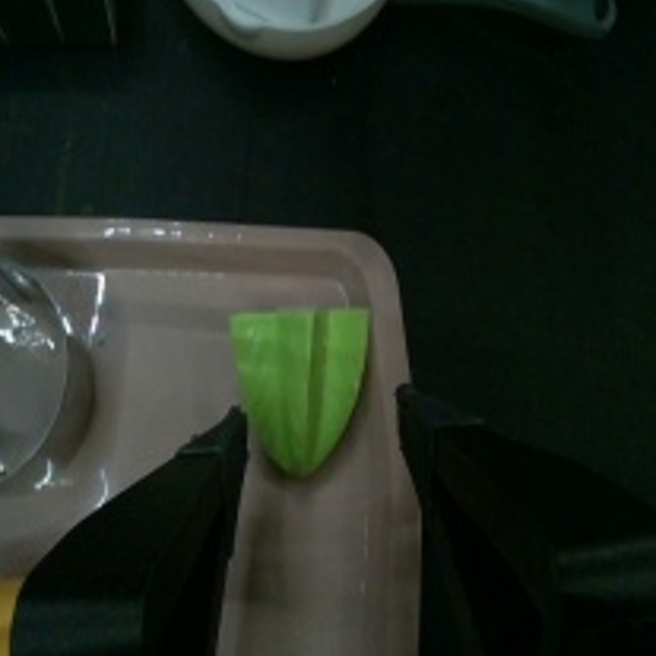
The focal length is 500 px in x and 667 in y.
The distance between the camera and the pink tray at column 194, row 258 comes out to 18.4 centimeters.
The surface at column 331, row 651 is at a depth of 17.4 centimeters.
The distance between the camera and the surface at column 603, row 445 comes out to 20.3 centimeters.
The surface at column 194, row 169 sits 19.3 centimeters from the camera.
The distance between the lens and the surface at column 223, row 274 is 18.6 centimeters.
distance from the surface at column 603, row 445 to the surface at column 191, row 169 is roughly 18.5 centimeters
